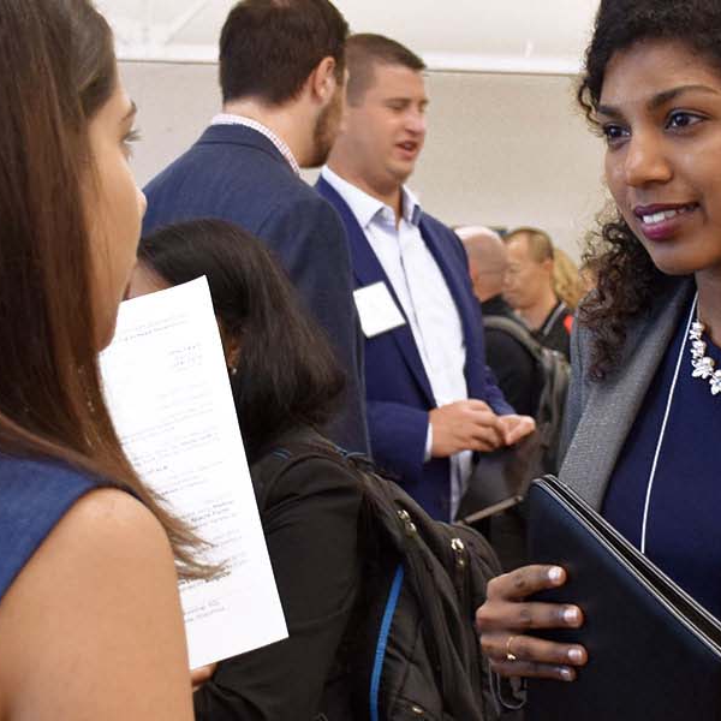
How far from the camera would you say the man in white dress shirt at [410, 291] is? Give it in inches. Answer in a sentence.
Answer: The estimated depth of the man in white dress shirt at [410, 291] from the camera is 183.7 inches.
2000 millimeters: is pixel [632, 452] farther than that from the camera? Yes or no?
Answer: yes
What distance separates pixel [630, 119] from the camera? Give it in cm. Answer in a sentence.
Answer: From where the picture was taken, pixel [630, 119] is about 304.1 centimeters away.
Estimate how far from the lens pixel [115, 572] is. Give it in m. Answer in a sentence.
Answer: Seen from the camera, pixel [115, 572] lies at a depth of 2.444 meters.
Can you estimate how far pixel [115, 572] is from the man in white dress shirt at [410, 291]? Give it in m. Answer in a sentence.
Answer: The estimated distance from pixel [115, 572] to the man in white dress shirt at [410, 291] is 2.259 meters.
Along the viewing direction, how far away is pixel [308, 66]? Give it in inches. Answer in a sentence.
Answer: From the viewpoint of this photo, pixel [308, 66] is 169.1 inches away.
